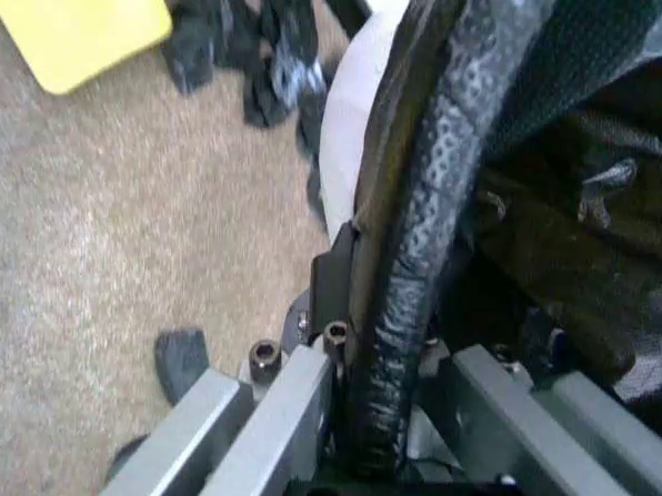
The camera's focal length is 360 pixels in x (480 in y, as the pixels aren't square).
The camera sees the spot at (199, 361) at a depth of 40 centimeters.
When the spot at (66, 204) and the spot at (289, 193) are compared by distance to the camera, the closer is the spot at (66, 204).
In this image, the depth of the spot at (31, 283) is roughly 29 centimeters.
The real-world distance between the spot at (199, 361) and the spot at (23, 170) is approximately 21 centimeters.
